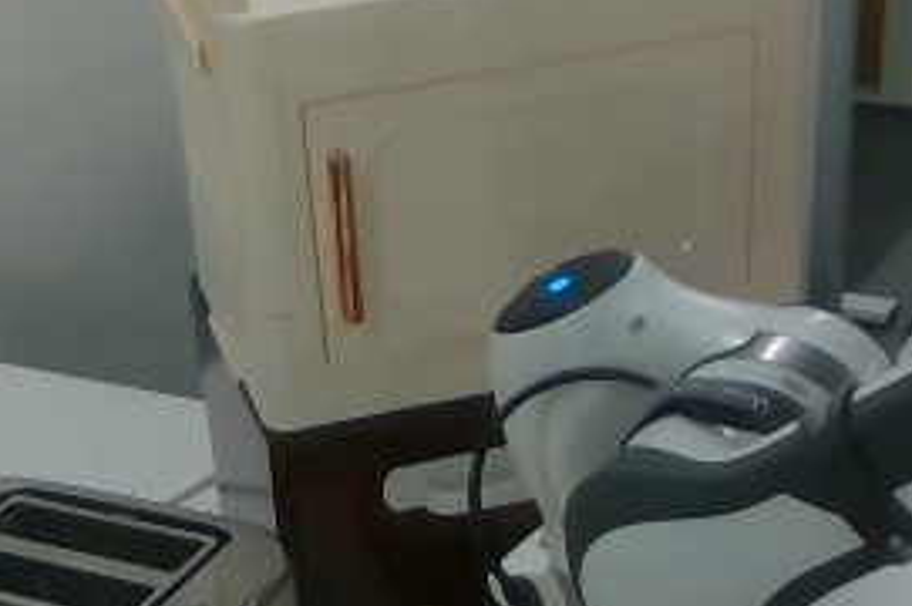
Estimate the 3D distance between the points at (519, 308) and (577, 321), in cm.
3.2
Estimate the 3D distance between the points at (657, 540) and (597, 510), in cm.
3.2
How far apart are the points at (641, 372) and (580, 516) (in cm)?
9.3
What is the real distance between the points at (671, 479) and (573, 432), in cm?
11.1
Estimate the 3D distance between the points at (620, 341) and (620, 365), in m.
0.011
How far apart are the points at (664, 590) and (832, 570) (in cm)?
6.5
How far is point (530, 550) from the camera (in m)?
1.000
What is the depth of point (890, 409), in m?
0.713
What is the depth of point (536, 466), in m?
0.907
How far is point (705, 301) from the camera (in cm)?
86.8
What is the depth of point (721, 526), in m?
0.767
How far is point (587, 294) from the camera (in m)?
0.866
